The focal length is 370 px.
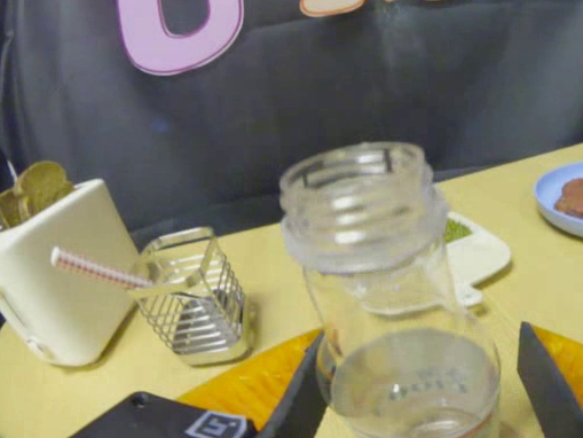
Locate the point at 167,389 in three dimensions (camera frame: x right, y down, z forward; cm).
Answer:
(-12.3, 16.3, 28.2)

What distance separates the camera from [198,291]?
30.2cm

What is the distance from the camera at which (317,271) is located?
0.094 meters

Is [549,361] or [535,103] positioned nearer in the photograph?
[549,361]

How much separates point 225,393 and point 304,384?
27 mm

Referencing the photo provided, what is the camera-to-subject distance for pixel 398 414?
10.4 cm

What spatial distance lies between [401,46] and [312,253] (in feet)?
1.877

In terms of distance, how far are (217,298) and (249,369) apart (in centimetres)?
17.5

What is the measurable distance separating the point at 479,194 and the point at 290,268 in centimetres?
26.4

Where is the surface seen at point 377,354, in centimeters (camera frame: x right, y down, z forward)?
(2.2, 4.7, 10.5)

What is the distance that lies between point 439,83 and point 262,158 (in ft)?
1.083

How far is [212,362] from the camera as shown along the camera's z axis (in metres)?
0.301

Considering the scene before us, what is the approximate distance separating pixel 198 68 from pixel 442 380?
60.8 centimetres

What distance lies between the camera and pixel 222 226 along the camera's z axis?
2.223ft

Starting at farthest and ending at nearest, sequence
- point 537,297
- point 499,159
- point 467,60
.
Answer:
point 499,159
point 467,60
point 537,297

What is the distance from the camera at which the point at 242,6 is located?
52.1 centimetres

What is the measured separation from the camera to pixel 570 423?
0.212 ft

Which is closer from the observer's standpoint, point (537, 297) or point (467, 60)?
point (537, 297)

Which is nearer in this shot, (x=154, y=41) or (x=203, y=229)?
(x=203, y=229)

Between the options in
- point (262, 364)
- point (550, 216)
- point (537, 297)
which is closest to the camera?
point (262, 364)

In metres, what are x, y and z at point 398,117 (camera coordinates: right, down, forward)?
(0.170, -0.193, 0.584)

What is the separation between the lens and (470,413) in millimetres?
97

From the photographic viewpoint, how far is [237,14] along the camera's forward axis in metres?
0.526
